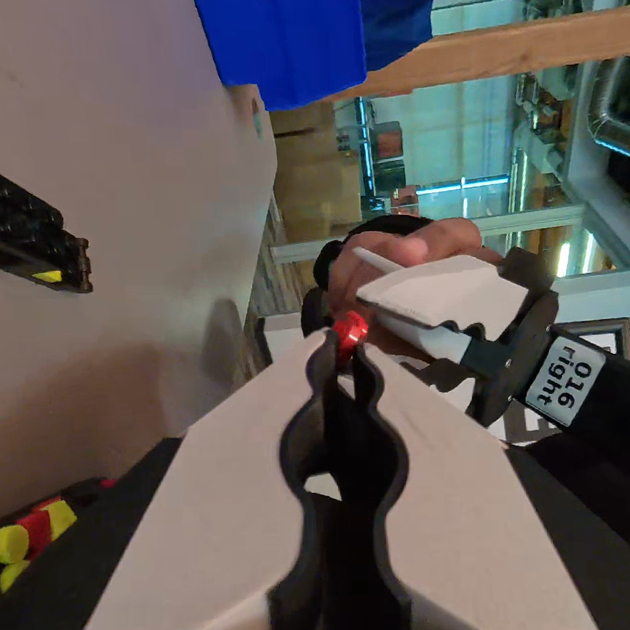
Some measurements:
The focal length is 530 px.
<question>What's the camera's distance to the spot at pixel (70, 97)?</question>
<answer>Roughly 197 millimeters.</answer>
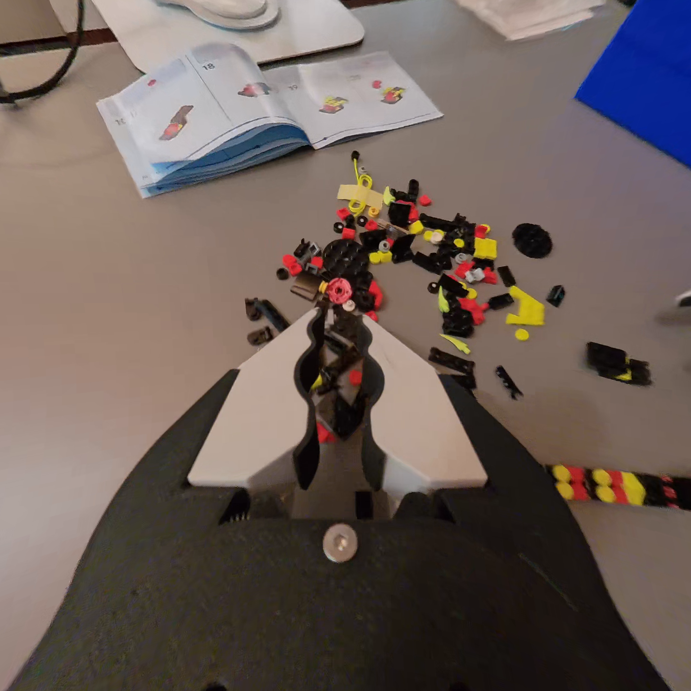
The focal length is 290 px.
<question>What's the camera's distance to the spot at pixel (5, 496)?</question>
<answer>Roughly 130 millimeters.</answer>
